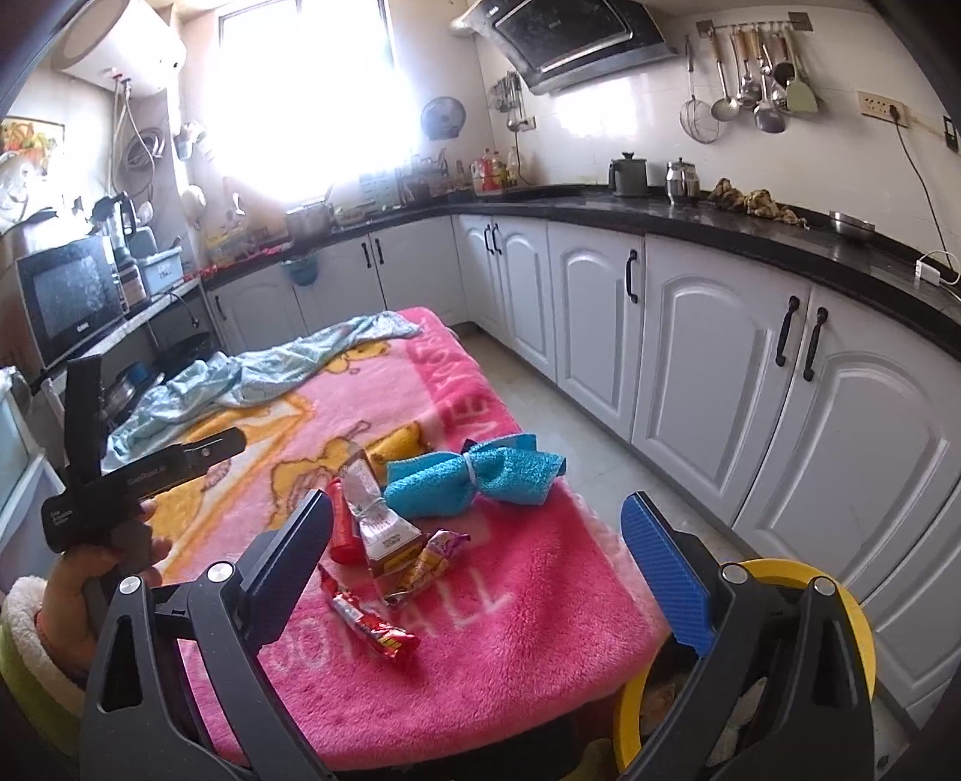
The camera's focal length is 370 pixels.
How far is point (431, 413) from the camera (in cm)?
43.8
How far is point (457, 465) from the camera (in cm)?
31.7
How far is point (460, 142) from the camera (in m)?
1.938
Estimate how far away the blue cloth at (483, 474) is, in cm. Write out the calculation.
Physical span ≈ 15.8 cm
Edges: (386, 488), (565, 464)
Apparent span = sqrt((565 - 386)^2 + (488 - 464)^2) = 181 px
Depth = focal length * physical span / apparent span = 370 * 15.8 / 181 = 32.3 cm
